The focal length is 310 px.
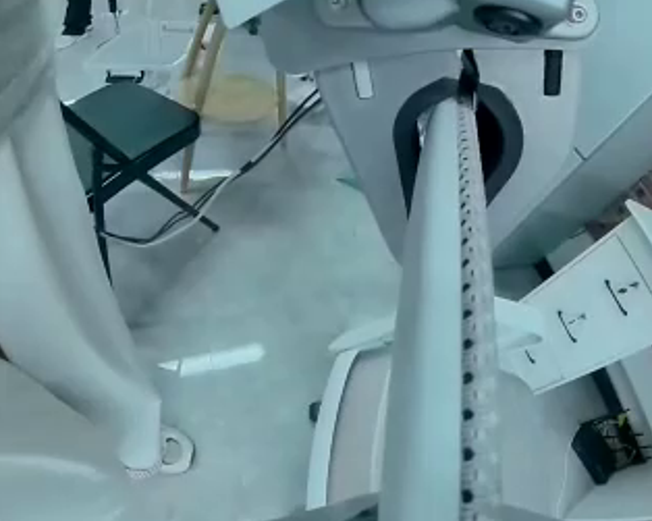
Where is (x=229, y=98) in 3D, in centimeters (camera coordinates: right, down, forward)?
(-37.1, -60.0, 118.3)

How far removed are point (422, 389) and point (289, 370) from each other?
2.829 feet

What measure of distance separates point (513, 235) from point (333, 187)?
781 millimetres

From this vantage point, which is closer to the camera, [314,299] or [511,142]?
[511,142]

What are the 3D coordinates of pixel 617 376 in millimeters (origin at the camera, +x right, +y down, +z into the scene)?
(1346, 487, 972)

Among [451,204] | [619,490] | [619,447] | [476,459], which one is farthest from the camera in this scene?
[619,447]

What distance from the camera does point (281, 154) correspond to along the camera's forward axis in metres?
1.46

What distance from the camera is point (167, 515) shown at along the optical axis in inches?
23.22

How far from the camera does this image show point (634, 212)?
21.01 inches

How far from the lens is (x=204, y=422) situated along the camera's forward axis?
74.5 cm

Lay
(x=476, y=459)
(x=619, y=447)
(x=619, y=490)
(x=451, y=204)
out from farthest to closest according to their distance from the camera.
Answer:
(x=619, y=447), (x=619, y=490), (x=451, y=204), (x=476, y=459)

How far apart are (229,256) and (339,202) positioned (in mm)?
511

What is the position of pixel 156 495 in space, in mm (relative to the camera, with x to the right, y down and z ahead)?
(-449, 522, 616)

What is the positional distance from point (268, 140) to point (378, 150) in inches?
59.57

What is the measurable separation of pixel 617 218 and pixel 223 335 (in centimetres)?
167.5

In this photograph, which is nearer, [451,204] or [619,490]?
[451,204]

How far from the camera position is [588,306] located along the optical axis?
26.67 inches

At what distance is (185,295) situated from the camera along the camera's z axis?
0.96m

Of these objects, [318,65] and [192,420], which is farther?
[192,420]

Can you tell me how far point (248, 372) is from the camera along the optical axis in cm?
84.6

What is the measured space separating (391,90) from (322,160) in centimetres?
145.5

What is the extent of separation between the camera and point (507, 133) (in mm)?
99

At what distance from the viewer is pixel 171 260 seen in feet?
3.35
